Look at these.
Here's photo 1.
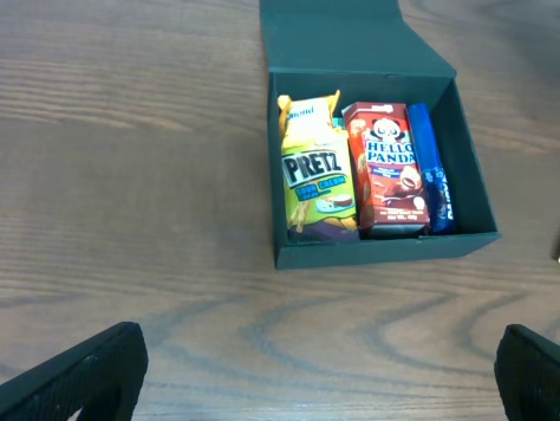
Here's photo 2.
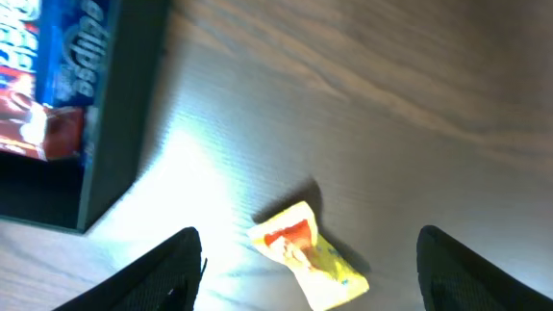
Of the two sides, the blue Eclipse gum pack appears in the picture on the left.
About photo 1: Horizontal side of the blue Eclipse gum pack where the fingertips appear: left
